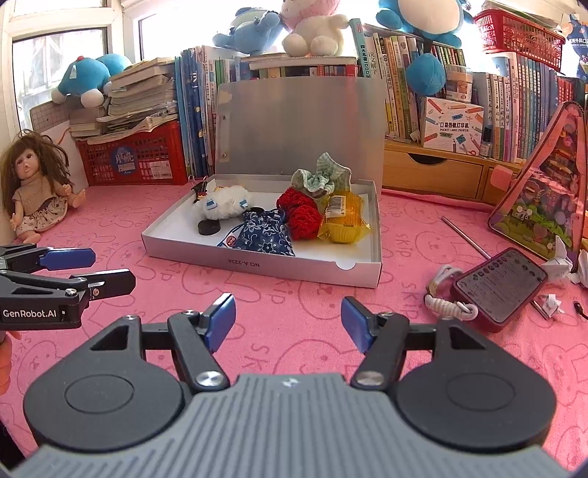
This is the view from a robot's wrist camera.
Prompt: If the yellow packet at [341, 224] slides right in the image, does the sideways gap between it and the white fluffy toy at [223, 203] get smaller?
Response: no

Prompt: Suppose the yellow packet at [341, 224] and the white fluffy toy swapped spots. In the image, which side of the white fluffy toy would the yellow packet at [341, 224] then be on: left or right?
Response: left

